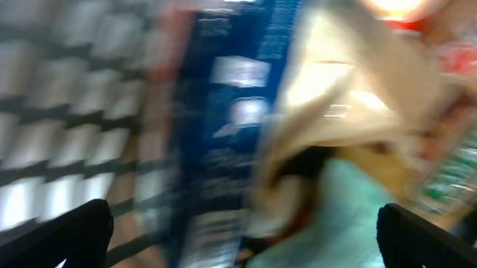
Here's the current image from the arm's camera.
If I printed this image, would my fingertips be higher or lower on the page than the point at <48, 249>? In the image, the fingertips appear higher than the point at <48, 249>.
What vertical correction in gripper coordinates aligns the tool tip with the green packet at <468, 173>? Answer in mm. It's 26 mm down in the gripper's frame.
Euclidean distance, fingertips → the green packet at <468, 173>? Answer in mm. Close to 145 mm.
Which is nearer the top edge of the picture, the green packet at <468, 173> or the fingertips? The green packet at <468, 173> is nearer the top of the picture than the fingertips.
